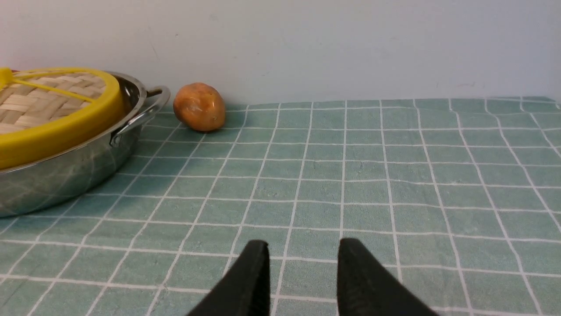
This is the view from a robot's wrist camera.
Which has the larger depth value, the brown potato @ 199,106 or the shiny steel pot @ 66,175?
brown potato

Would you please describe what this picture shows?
A gripper's dark fingertips point over a tiled surface, with a metal container holding a yellow-rimmed woven item on the left and a round brown object near the wall.

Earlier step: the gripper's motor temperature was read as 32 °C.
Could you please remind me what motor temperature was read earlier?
The motor temperature was read as 32 °C.

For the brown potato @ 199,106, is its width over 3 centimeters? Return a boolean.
True

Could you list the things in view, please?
Metal container, yellow-rimmed woven item, round brown object, tiled surface, wall, gripper fingers

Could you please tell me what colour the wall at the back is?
White

